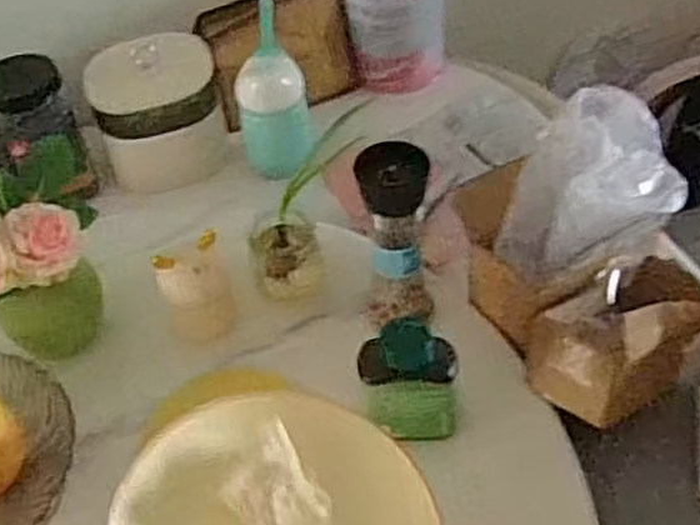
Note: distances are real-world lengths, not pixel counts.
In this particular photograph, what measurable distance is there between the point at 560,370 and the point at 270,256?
280 mm

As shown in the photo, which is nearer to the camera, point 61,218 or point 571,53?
point 61,218

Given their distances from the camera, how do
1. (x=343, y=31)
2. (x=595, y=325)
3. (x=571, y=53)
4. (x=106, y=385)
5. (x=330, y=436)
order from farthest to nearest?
(x=571, y=53)
(x=343, y=31)
(x=106, y=385)
(x=595, y=325)
(x=330, y=436)

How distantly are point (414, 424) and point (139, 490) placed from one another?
0.24 meters

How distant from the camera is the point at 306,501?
54.9 centimetres

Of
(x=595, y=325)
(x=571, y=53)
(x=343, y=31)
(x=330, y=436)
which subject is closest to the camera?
(x=330, y=436)

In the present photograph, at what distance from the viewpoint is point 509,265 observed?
0.77m

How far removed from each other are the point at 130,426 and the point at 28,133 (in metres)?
0.39

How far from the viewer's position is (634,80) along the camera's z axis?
1417mm

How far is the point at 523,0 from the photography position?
1.43m

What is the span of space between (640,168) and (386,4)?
426 mm

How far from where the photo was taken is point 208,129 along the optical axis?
3.411 feet

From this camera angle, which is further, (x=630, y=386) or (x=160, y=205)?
(x=160, y=205)

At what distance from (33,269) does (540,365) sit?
0.43 meters

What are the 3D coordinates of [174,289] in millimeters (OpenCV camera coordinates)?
(-157, 23, 753)

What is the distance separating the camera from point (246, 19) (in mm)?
1046

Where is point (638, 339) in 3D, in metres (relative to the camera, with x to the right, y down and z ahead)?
(0.219, 0.057, 0.682)

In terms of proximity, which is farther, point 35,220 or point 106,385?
point 106,385

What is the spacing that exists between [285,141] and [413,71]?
0.741 ft

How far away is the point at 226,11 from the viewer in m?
1.03

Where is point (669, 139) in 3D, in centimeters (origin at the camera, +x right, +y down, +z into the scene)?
(48.6, -19.2, 134.0)

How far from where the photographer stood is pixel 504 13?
1.44 metres

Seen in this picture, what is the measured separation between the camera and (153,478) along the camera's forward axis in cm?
54.5
